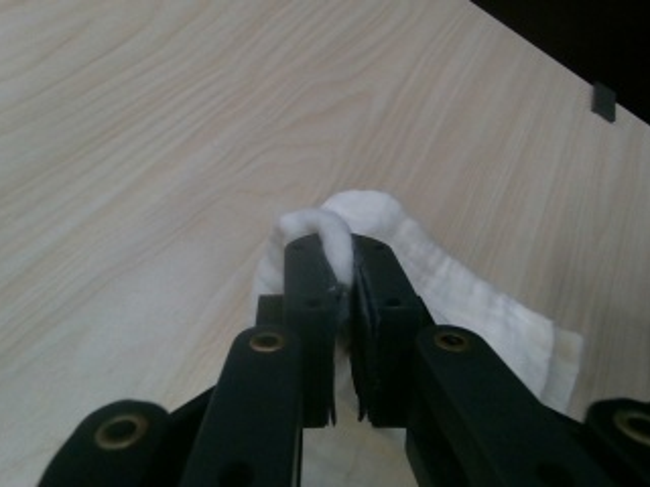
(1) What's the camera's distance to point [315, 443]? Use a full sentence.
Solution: The camera is separated from point [315, 443] by 0.166 meters.
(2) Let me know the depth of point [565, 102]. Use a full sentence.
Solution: Point [565, 102] has a depth from the camera of 0.363 meters.
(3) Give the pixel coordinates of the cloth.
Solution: [431, 274]
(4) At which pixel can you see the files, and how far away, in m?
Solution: I can't tell, because I don't see any files.
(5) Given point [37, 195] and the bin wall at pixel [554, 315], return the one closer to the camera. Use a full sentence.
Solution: I can't see the bin wall here.
